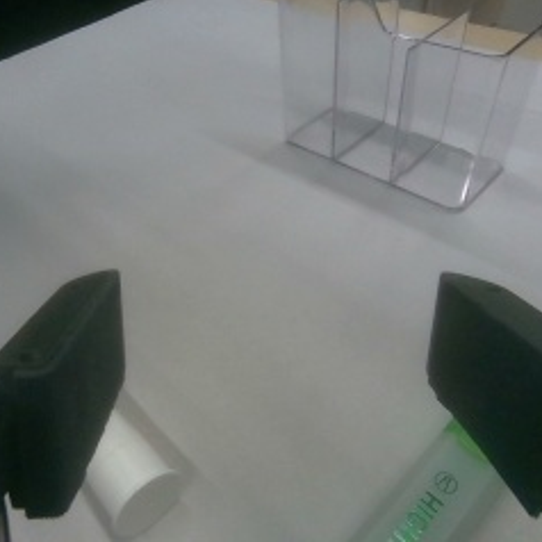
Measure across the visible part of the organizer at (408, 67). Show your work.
Real span ≈ 13.0 cm
Opposite edges: (285, 102), (522, 102)
Apparent span = 522 - 285 = 237 px
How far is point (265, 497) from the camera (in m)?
0.176
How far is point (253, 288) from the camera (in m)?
0.246
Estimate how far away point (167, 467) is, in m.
0.167
